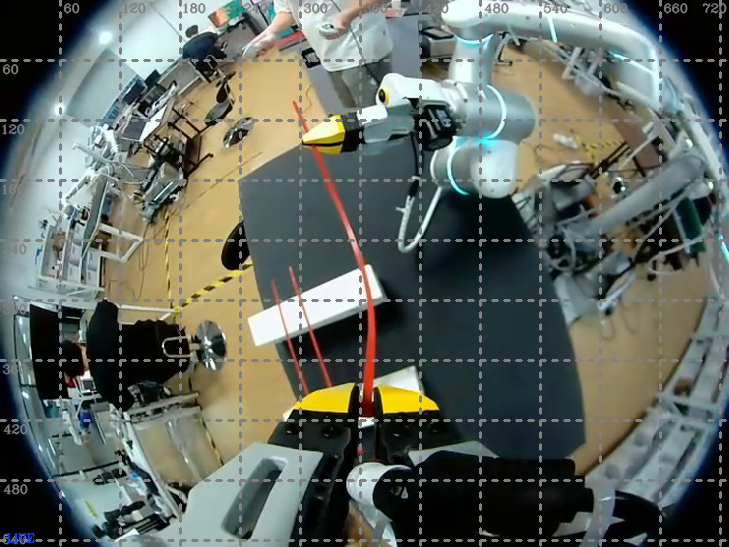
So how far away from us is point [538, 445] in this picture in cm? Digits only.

40.5

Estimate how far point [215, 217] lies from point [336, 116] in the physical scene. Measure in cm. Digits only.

190.2

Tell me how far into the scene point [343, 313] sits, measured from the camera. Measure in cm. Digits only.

45.1

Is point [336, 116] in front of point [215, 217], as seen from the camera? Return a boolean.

true

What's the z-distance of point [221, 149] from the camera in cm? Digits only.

177.6

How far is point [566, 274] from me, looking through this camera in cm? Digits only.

102.1

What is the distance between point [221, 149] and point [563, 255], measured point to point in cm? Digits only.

289.3

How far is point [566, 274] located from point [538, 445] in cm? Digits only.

101.9

